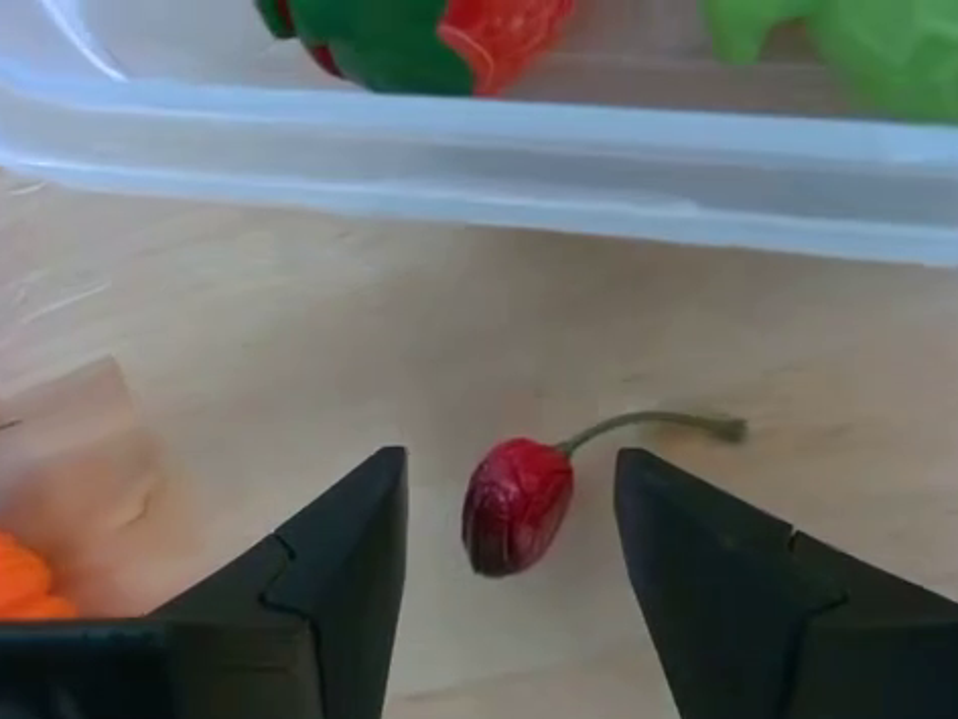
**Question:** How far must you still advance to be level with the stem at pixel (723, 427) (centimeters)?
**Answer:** 0.8 centimeters in the pointing direction.

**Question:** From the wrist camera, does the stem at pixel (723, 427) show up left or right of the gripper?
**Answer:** Going by the photo, right.

